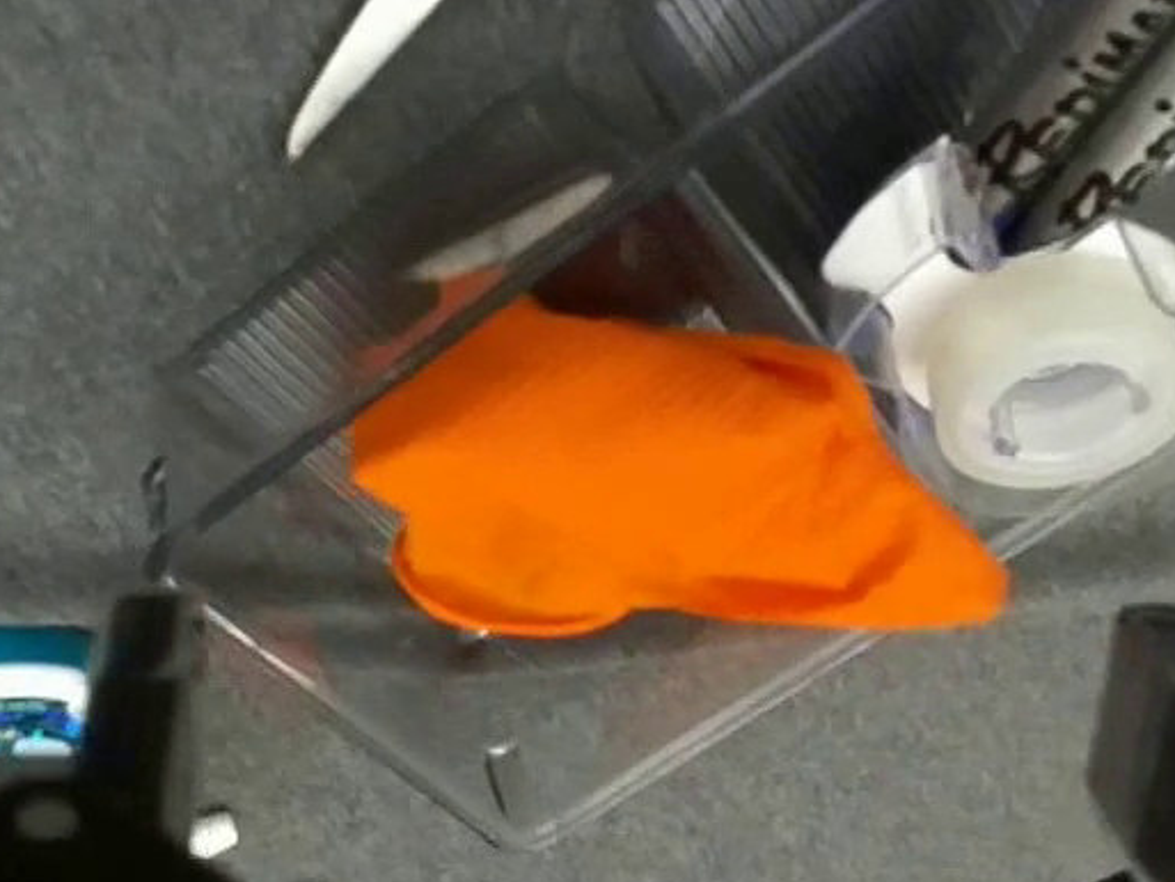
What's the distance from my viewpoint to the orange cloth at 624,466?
27.1 cm, roughly.

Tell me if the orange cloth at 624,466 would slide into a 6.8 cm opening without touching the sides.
Yes

